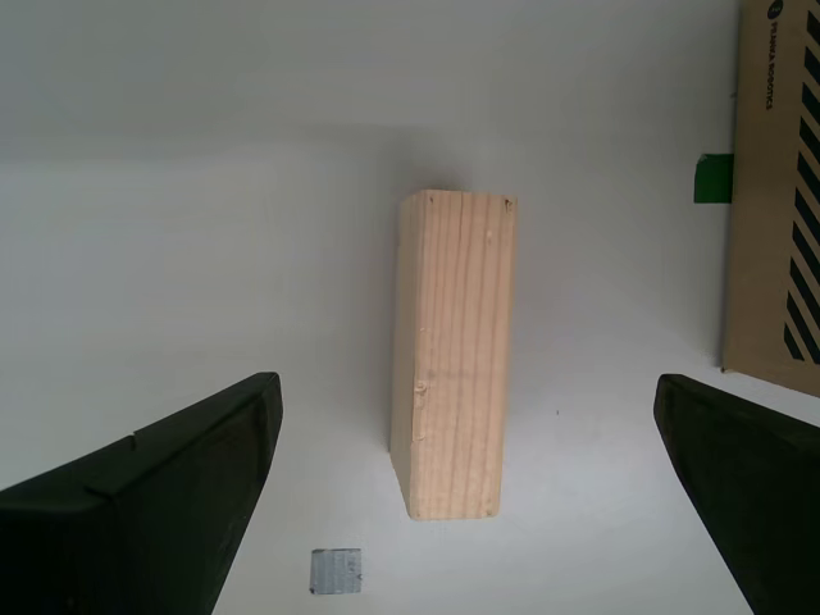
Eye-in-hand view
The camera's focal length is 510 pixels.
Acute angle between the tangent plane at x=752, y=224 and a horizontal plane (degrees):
90 degrees
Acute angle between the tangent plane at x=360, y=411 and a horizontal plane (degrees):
0 degrees
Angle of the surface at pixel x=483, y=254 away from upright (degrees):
89 degrees
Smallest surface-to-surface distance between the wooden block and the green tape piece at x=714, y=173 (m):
0.128 m
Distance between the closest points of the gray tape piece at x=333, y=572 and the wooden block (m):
0.057 m
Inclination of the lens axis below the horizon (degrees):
80 degrees
